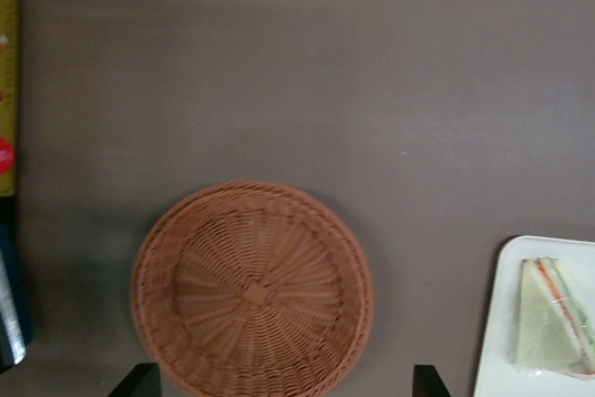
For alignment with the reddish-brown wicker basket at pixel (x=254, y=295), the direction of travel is left.
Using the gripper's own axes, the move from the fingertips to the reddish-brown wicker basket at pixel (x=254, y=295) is 73 mm to the left, 91 mm down and 378 mm forward.
